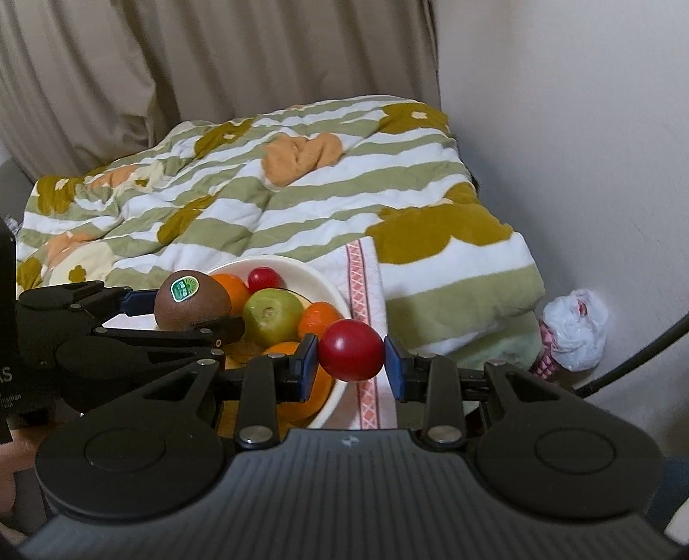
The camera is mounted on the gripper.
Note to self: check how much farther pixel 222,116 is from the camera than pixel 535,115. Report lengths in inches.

26.4 inches

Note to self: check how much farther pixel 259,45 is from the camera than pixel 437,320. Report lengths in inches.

23.4 inches

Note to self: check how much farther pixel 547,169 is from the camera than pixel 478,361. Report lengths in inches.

4.0 inches

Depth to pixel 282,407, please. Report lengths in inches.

8.0 inches

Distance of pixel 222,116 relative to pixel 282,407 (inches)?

54.0 inches

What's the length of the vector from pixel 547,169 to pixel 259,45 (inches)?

43.6 inches

